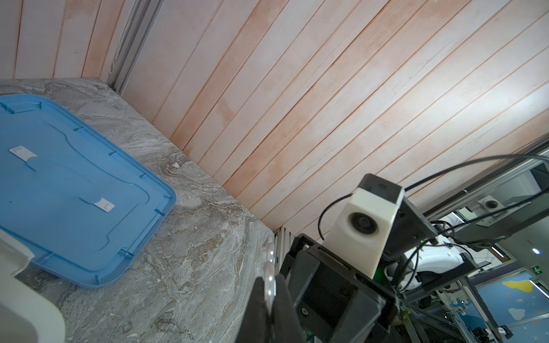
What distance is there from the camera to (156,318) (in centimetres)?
32.1

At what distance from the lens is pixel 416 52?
1.672ft

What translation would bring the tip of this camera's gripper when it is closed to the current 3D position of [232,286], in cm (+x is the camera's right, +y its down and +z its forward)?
(-8.6, 19.3, 36.5)

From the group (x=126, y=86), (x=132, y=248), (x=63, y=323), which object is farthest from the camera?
(x=126, y=86)

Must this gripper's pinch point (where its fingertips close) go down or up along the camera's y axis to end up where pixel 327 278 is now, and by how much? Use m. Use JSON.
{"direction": "down", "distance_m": 0.035}

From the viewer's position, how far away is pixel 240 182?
72.7 cm

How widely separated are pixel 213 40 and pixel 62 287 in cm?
59.0

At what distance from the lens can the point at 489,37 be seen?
0.481 metres

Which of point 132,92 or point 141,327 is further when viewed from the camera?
point 132,92

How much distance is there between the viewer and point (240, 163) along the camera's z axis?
27.39 inches

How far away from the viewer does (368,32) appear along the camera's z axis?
50.2 cm

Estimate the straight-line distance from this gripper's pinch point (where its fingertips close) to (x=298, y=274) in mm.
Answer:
85

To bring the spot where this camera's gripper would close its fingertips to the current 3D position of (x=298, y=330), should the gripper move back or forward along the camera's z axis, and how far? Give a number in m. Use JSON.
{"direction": "back", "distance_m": 0.032}

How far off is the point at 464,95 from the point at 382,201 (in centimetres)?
65.0

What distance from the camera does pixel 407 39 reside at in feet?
1.642

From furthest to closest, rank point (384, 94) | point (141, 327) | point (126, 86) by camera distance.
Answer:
point (126, 86), point (384, 94), point (141, 327)

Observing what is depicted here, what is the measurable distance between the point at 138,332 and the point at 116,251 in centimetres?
12.6

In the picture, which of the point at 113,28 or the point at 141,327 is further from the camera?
the point at 113,28

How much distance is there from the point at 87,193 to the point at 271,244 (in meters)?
0.471

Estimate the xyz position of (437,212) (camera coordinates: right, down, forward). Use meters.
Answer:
(0.572, 0.112, 0.647)

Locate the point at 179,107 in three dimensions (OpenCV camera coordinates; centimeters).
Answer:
(-29.4, -21.3, 63.4)

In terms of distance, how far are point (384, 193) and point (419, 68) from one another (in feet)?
1.890

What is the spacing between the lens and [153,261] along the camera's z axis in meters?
0.370

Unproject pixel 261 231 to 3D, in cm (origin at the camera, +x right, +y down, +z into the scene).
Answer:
(-2.5, 17.8, 66.4)

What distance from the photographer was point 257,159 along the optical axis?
2.243 feet

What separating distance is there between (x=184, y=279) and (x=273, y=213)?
42.9 centimetres

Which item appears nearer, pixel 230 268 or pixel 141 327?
pixel 141 327
